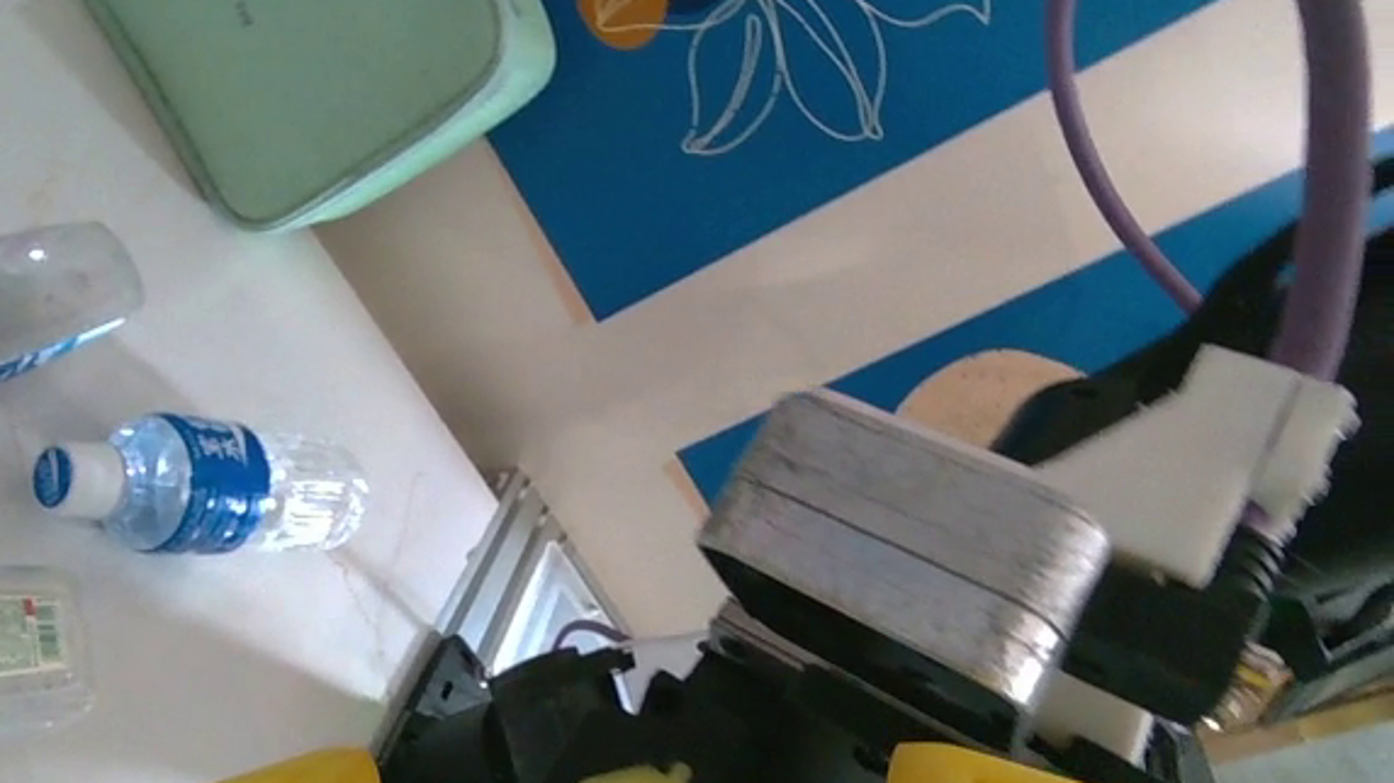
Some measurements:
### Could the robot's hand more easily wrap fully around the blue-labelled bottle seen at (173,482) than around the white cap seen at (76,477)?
no

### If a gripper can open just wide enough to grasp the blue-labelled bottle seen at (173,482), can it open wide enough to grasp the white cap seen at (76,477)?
yes

